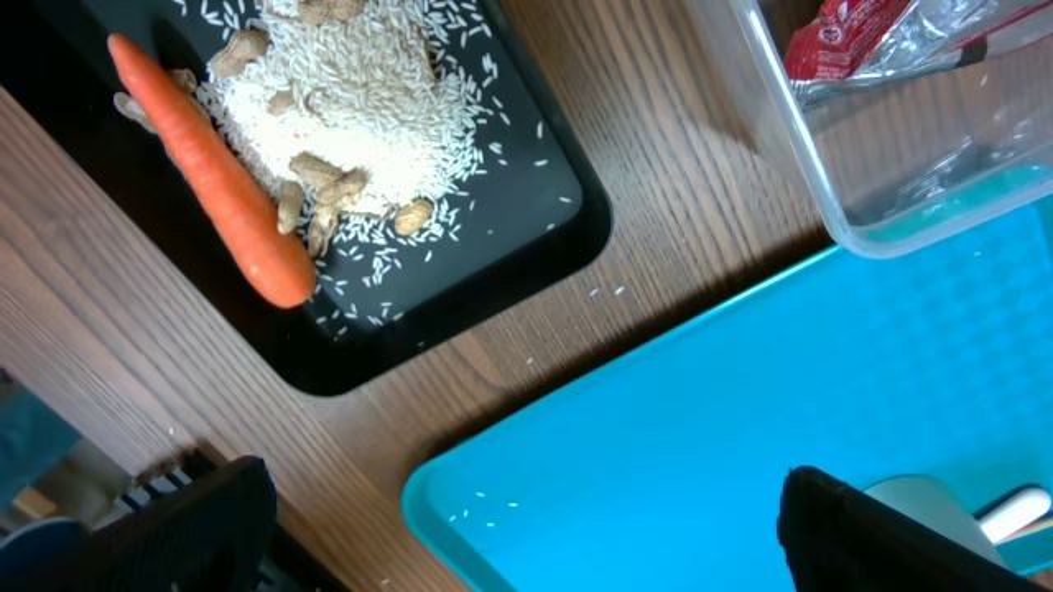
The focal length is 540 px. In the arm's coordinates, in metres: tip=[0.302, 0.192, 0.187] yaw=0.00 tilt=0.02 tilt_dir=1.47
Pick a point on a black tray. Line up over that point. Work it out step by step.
Black tray: pixel (532, 235)
Going straight down, the gripper lands at: (526, 201)
Gap right in the picture ≈ 0.003 m
Gap up in the picture ≈ -0.018 m
Picture right, in the arm's axes = (cos(yaw), sin(yaw)) = (cos(0.00), sin(0.00)) = (1.000, 0.000)
Picture up, in the arm's axes = (-sin(yaw), cos(yaw)) = (0.000, 1.000)
Move = gap right × picture right + gap up × picture up = 0.003 × (1.000, 0.000) + (-0.018) × (0.000, 1.000) = (0.003, -0.018) m
New position = tip + move = (0.302, 0.192) + (0.003, -0.018) = (0.305, 0.174) m
Distance to move = √(0.003² + (-0.018)²) = 0.018 m
Already lined up (within 0.02 m)? 0.018 < 0.02, so yes
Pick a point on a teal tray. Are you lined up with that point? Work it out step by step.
Teal tray: pixel (864, 370)
Going straight down, the gripper lands at: (526, 201)
Gap right in the picture ≈ 0.200 m
Gap up in the picture ≈ -0.098 m
Picture right, in the arm's axes = (cos(yaw), sin(yaw)) = (cos(0.00), sin(0.00)) = (1.000, 0.000)
Picture up, in the arm's axes = (-sin(yaw), cos(yaw)) = (0.000, 1.000)
Move = gap right × picture right + gap up × picture up = 0.200 × (1.000, 0.000) + (-0.098) × (0.000, 1.000) = (0.200, -0.098) m
New position = tip + move = (0.302, 0.192) + (0.200, -0.098) = (0.502, 0.094) m
Distance to move = √(0.200² + (-0.098)²) = 0.223 m
Lined up (within 0.02 m)? 0.223 ≥ 0.02, so no
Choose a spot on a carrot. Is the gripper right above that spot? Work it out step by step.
Carrot: pixel (269, 254)
Going straight down, the gripper lands at: (526, 201)
Gap right in the picture ≈ -0.123 m
Gap up in the picture ≈ -0.020 m
Picture right, in the arm's axes = (cos(yaw), sin(yaw)) = (cos(0.00), sin(0.00)) = (1.000, 0.000)
Picture up, in the arm's axes = (-sin(yaw), cos(yaw)) = (0.000, 1.000)
Move = gap right × picture right + gap up × picture up = -0.123 × (1.000, 0.000) + (-0.020) × (0.000, 1.000) = (-0.123, -0.020) m
New position = tip + move = (0.302, 0.192) + (-0.123, -0.020) = (0.179, 0.172) m
Distance to move = √((-0.123)² + (-0.020)²) = 0.125 m
Lined up (within 0.02 m)? 0.125 ≥ 0.02, so no
